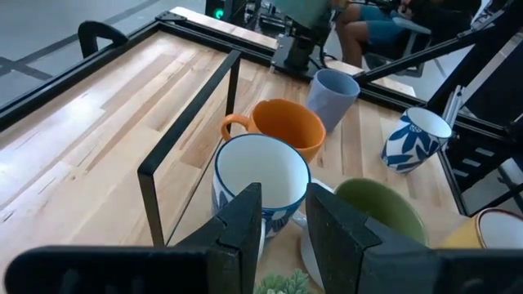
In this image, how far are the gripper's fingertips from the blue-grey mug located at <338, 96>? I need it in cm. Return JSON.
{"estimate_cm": 39.7}
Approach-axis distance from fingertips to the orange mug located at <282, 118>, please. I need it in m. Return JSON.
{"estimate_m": 0.236}
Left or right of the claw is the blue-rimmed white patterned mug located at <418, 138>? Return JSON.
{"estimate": "right"}
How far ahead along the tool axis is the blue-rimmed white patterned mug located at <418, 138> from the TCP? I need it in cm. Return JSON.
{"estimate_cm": 32.6}
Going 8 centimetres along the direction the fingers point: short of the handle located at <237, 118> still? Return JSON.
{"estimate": true}
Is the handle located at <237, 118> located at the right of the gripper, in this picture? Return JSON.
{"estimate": false}
